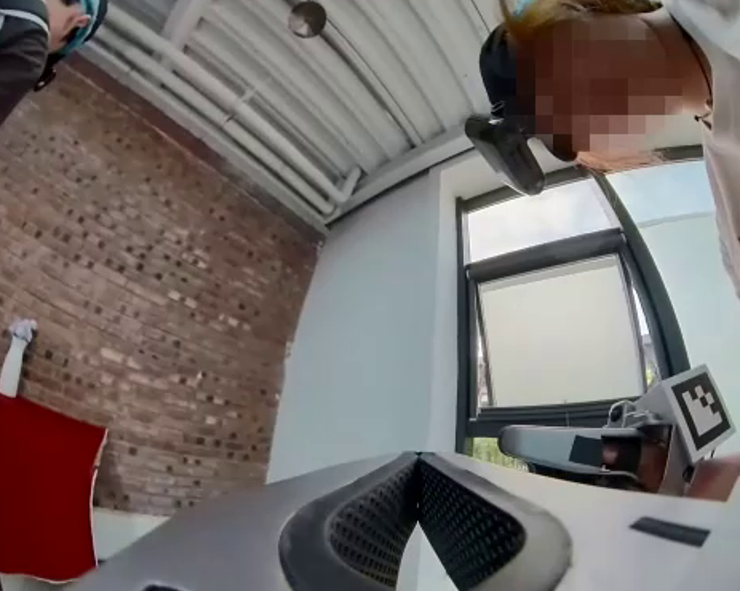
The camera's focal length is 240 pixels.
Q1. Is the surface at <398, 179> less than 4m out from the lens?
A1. Yep

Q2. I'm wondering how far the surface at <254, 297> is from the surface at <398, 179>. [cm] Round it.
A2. Roughly 135cm

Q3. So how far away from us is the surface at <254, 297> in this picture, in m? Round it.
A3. Roughly 1.62m

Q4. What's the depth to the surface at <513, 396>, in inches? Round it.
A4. Roughly 36in

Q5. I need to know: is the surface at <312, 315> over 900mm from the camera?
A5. Yep

